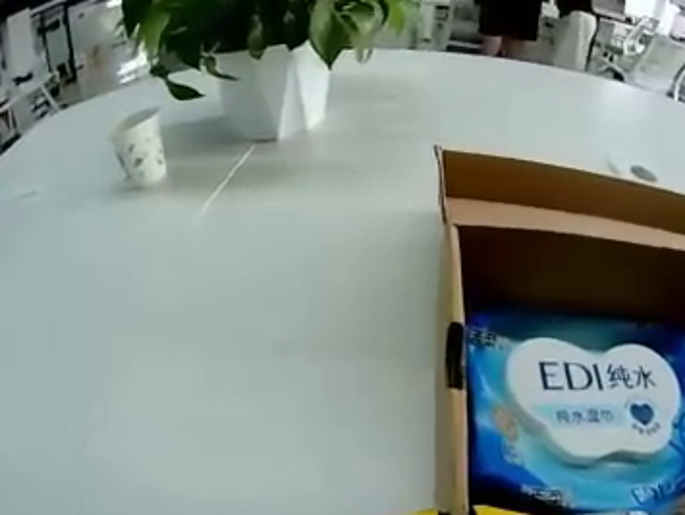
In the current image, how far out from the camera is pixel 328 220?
359 mm

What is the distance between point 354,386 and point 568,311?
0.439 feet

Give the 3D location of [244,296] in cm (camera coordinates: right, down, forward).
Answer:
(-7.5, 2.6, 30.0)

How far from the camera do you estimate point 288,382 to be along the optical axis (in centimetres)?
23.8

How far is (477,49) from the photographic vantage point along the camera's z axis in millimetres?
2523

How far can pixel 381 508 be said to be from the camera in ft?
0.564

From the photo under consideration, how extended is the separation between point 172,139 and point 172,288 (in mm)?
365

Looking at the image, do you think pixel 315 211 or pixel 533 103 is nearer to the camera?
pixel 315 211

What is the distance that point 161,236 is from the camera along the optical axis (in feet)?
1.249

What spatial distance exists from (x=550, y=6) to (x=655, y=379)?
2.932m

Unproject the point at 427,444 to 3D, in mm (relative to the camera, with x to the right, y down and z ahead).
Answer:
(42, 98, 195)

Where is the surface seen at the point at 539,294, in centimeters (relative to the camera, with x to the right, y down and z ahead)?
(10.7, 1.8, 20.4)

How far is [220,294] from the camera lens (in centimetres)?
30.5

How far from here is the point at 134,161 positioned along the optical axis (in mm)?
443

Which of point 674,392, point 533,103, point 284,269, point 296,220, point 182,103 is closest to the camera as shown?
point 674,392

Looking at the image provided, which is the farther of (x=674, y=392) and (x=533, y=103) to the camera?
(x=533, y=103)

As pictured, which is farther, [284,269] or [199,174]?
[199,174]

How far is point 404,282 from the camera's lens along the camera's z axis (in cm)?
29.1

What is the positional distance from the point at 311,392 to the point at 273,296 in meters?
0.088

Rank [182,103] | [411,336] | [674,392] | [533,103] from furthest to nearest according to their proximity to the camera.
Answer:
[182,103], [533,103], [411,336], [674,392]

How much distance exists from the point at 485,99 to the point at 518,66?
339 mm

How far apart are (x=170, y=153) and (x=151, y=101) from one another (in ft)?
1.366

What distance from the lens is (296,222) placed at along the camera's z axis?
36.2 centimetres
